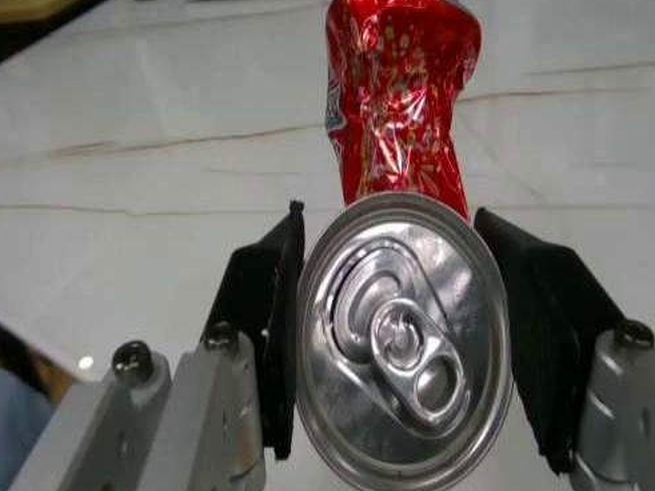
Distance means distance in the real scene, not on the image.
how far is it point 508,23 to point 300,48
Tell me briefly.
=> approx 23.0 cm
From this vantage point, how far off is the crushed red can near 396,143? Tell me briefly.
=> Maybe 14.4 cm.
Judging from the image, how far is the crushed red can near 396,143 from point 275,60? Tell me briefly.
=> approx 39.5 cm
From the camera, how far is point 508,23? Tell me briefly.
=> It's about 42.7 cm away.
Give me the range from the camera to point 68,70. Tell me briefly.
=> Close to 69.5 cm.
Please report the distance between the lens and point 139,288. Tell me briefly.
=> The depth is 30.4 cm.
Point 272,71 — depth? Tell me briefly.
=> The camera is 48.8 cm from point 272,71.
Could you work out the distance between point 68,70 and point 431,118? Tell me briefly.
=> My estimate is 72.7 cm.
